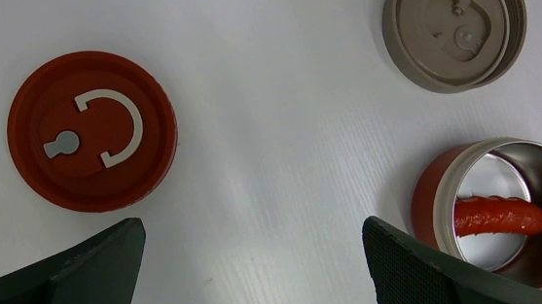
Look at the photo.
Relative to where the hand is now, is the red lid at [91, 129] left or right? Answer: Left.
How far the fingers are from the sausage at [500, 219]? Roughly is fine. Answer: 231 mm.
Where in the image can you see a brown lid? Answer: [453, 17]
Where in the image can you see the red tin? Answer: [427, 202]
